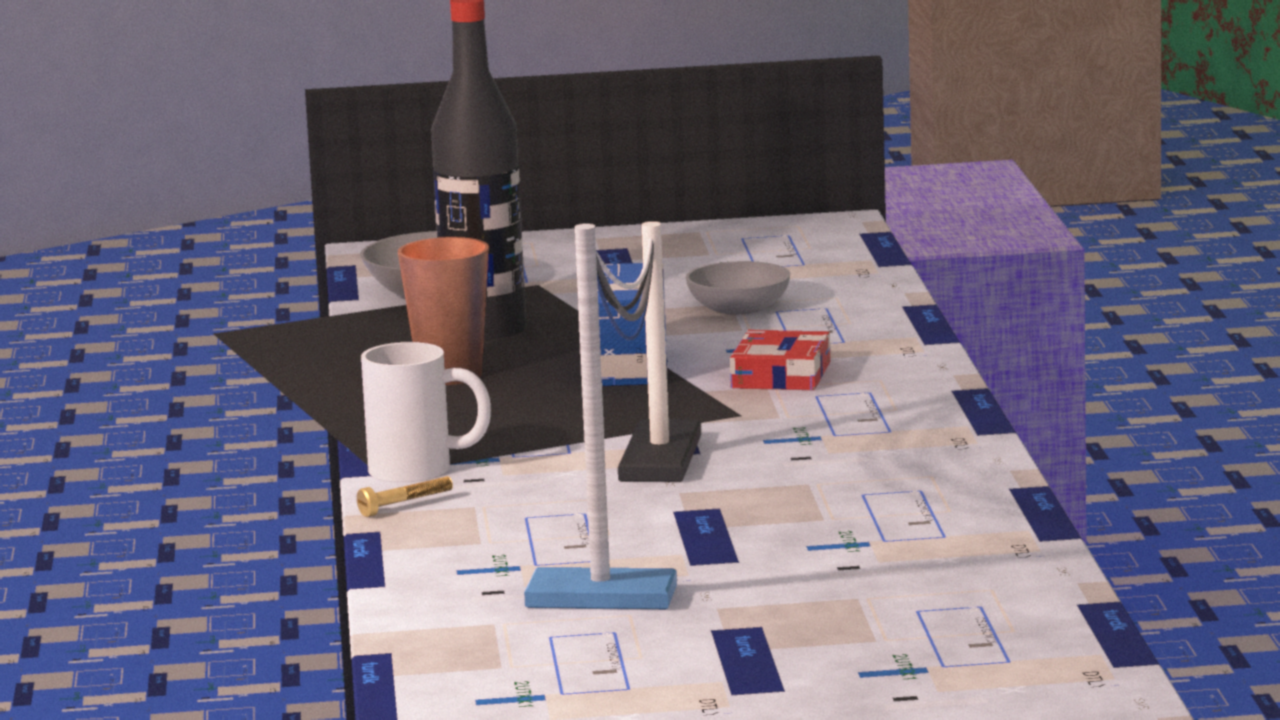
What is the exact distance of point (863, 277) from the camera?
3608 mm

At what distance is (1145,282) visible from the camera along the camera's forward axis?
5.998m

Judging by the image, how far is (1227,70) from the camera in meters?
7.087

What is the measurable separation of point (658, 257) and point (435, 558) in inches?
12.71

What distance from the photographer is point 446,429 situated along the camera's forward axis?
3098 millimetres

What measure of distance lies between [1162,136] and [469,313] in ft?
12.352

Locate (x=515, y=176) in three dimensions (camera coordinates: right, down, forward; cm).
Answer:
(-11.0, -16.3, 343.9)

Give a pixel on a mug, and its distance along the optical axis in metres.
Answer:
(413, 411), 3.067 metres

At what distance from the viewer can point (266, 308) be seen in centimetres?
605.4

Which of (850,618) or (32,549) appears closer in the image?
(850,618)

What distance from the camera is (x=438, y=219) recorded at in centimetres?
345.0

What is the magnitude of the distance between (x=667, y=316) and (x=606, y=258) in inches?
8.49

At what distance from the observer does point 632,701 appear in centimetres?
261.5

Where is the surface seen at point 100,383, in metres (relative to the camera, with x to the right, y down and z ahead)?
(-0.793, 0.035, 5.701)

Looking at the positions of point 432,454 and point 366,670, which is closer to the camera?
point 366,670

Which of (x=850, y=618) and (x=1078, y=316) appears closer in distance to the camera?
(x=850, y=618)

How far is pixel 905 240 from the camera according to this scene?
4.488 metres

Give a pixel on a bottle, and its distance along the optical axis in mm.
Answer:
[480,170], 3414 mm

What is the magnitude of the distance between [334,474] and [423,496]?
87.5 cm
